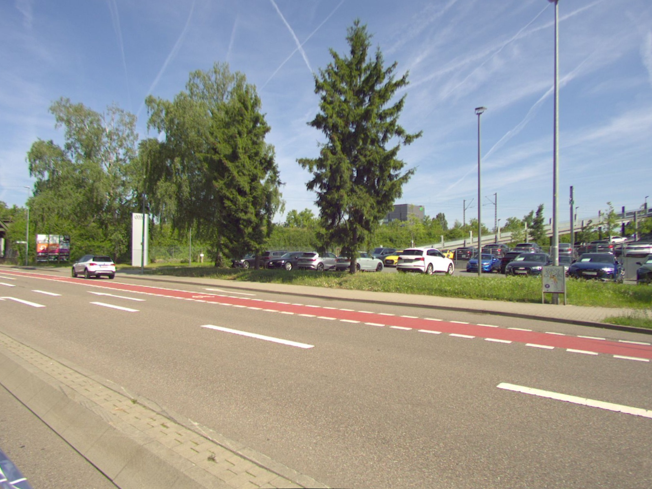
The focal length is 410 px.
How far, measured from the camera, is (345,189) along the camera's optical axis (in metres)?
20.3

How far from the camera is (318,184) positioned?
66.7ft

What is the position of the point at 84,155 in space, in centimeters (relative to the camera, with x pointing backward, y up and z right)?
(-4342, 955, -2648)

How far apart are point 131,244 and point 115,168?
27.9ft

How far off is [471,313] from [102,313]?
10.8 metres

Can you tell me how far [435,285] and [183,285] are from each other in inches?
569

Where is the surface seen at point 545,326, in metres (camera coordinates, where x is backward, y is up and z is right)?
(-10.30, -1.96, 5.41)

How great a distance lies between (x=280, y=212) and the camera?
111 feet

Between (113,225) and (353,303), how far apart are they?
40.2 m

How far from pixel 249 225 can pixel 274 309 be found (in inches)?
537

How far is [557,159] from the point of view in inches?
546

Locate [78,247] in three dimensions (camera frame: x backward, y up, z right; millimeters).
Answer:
(-57385, -452, -35949)

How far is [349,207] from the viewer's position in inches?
797

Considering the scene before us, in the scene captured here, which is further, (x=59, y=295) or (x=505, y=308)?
(x=59, y=295)

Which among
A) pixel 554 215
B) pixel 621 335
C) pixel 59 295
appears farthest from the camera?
pixel 59 295

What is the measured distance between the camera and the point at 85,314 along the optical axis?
9.99 meters

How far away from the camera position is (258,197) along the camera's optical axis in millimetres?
24817

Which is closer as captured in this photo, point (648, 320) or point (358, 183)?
point (648, 320)

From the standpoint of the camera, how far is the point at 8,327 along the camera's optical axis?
7839 mm

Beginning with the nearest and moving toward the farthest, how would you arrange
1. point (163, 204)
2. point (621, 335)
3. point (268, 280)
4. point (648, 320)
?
point (621, 335) < point (648, 320) < point (268, 280) < point (163, 204)

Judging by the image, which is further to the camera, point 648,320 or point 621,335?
point 648,320

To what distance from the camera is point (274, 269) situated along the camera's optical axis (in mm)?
29014

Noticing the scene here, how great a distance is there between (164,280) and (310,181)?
498 inches
